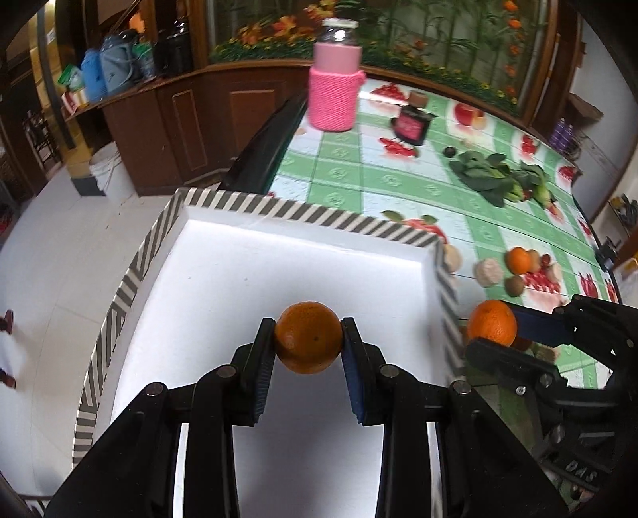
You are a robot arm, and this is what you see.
Input: I need to know which of pixel (241, 246) and pixel (135, 142) is farther from the camera.
Output: Pixel (135, 142).
Input: What distance is pixel (103, 273) from the camera at? No need to be exact. Write numbers in words.
Output: Ninety-nine centimetres.
Input: If I'm looking through this camera, how far away is pixel (451, 282)? No need to be exact. Write numbers in words.
Output: Sixteen centimetres.
Input: Looking at this photo, what's the depth of pixel (405, 412)? No need to be exact. Write numbers in words.
Output: Six centimetres.
Input: Which is nearer in depth, pixel (331, 358) or pixel (249, 226)?
Output: Pixel (331, 358).
Input: Tell me how far it is between pixel (103, 273) and pixel (249, 226). No need to be exact. Write numbers in words.
Output: One hundred thirty-three centimetres.
